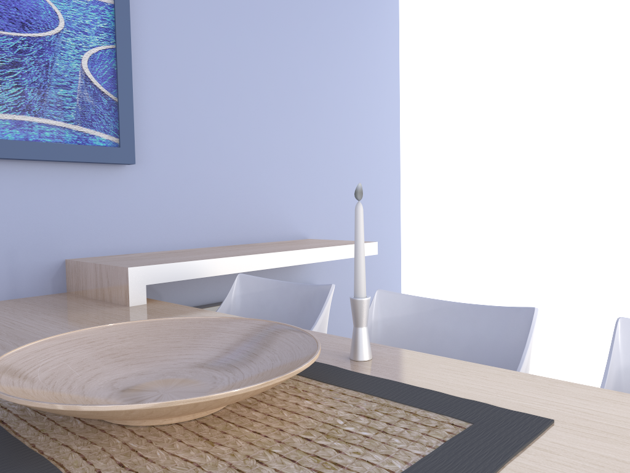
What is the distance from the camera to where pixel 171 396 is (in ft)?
2.76

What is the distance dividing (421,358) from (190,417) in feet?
1.62

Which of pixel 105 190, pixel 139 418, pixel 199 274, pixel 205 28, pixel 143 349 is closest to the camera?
pixel 139 418

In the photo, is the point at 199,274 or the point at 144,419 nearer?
the point at 144,419

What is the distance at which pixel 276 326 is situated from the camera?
3.38 ft

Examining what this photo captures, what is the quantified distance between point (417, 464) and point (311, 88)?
2533mm

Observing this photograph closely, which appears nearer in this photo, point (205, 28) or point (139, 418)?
point (139, 418)

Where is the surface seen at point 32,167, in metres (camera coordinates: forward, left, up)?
(1.91, 0.99, 0.24)

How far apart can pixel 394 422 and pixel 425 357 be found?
34 centimetres

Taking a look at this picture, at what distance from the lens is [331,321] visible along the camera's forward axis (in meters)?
3.11

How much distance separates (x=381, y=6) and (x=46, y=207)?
7.80 feet

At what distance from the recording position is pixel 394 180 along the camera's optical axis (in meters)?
3.53

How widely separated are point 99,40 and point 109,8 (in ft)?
0.42

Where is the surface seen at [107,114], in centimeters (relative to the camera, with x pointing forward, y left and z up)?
(203, 77, 45)

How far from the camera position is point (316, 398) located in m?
0.86

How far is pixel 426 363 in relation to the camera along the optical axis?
41.0 inches

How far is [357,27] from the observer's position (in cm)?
320

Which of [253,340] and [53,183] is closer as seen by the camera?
[253,340]

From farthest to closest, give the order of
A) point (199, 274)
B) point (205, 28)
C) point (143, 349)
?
point (205, 28)
point (199, 274)
point (143, 349)

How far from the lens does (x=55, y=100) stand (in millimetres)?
1892

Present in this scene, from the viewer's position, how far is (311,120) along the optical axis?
2938 mm

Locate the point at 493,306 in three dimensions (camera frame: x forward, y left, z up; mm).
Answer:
(1309, -427, -168)

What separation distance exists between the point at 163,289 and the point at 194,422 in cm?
160
